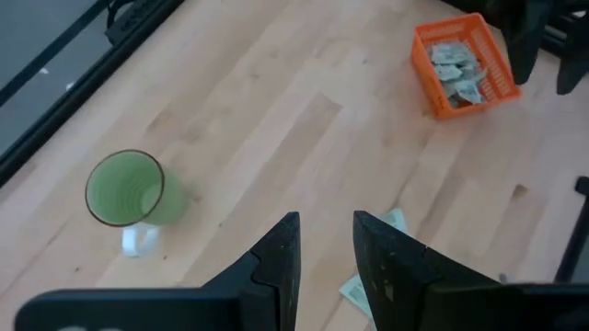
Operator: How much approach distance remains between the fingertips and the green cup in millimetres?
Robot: Approximately 263 mm.
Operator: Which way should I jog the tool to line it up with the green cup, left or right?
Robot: Left.
